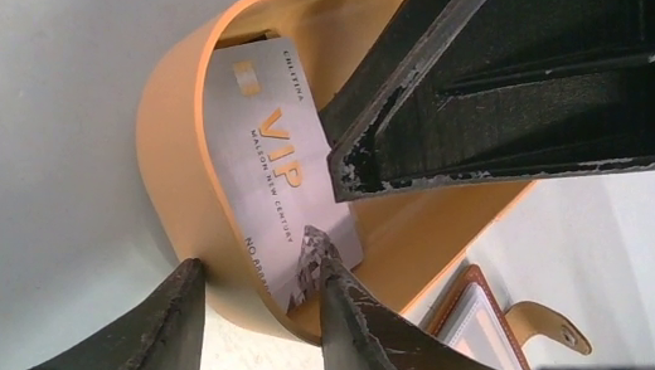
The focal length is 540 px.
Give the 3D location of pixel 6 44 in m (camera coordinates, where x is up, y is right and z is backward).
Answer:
(0.037, -0.084, -0.134)

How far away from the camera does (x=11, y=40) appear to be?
0.135 m

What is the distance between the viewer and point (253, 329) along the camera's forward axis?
0.142 m

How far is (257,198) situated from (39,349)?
0.076 metres

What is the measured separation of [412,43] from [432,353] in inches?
4.99

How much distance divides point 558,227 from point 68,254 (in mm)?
287

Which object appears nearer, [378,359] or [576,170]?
[378,359]

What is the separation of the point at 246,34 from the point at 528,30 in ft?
0.284

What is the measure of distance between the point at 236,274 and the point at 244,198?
43 mm

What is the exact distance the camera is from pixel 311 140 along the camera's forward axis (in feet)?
0.626

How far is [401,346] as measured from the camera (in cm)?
8.6

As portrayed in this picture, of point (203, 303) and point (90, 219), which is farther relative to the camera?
point (90, 219)

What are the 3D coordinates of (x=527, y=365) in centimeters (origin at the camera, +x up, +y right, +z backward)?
(-9.2, 10.0, -28.2)

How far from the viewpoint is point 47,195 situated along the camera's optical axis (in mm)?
136

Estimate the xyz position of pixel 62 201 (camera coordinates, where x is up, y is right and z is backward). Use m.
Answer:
(-0.005, -0.072, -0.139)

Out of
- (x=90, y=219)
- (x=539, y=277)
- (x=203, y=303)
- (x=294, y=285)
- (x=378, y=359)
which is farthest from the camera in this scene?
(x=539, y=277)

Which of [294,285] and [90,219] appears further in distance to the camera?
[294,285]

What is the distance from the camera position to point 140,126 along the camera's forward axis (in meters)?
0.139

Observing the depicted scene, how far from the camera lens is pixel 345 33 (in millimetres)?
214

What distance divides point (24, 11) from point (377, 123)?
98 mm

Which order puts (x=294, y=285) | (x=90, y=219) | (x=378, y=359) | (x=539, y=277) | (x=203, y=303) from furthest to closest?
(x=539, y=277) → (x=294, y=285) → (x=90, y=219) → (x=203, y=303) → (x=378, y=359)

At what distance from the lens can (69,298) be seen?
13.7 cm

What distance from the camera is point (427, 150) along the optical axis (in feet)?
0.447
